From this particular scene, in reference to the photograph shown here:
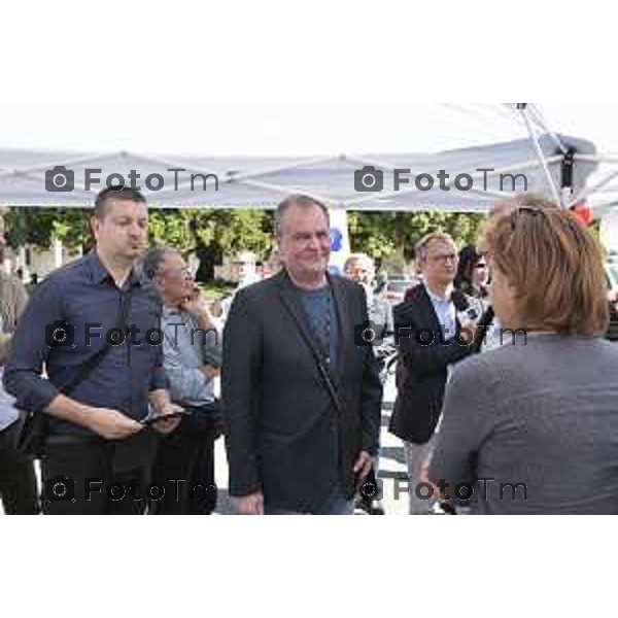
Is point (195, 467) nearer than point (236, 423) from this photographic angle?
No

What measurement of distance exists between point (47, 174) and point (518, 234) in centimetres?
431

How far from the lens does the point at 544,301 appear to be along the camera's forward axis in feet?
5.48

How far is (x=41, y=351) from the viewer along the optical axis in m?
2.85

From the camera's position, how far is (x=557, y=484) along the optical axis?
5.57 feet

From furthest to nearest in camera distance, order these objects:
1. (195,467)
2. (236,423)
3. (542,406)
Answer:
(195,467) > (236,423) > (542,406)

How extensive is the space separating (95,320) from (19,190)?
3080 mm

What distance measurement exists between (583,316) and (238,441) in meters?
1.34

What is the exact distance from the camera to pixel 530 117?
4824mm

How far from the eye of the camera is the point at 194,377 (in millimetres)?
4094

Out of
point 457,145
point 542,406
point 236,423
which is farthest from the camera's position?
point 457,145

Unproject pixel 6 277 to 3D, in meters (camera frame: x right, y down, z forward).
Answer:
(-1.33, -0.14, 4.10)

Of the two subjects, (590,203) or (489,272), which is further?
(590,203)

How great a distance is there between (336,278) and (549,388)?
4.59 feet

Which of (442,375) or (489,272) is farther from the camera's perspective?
(442,375)

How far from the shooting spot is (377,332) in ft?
18.8

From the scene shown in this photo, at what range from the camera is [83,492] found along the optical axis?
290 cm

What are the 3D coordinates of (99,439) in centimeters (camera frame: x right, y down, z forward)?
(-65, 40, 289)

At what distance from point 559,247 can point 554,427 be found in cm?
32

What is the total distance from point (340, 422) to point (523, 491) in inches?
46.3

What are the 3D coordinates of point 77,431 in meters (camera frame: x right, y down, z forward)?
(-0.72, 0.38, 2.89)

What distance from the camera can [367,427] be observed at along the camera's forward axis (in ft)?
9.87

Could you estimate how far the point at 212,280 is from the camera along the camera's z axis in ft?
133
